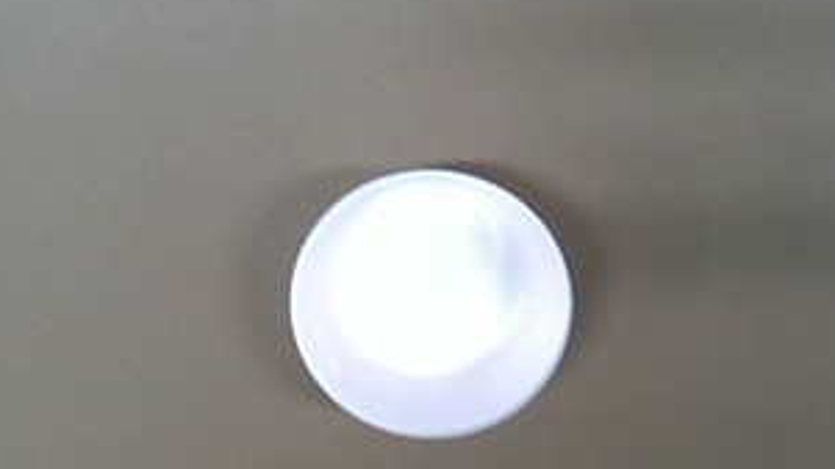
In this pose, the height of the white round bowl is 28 mm.
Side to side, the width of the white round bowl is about 123 mm.
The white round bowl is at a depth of 489 mm.
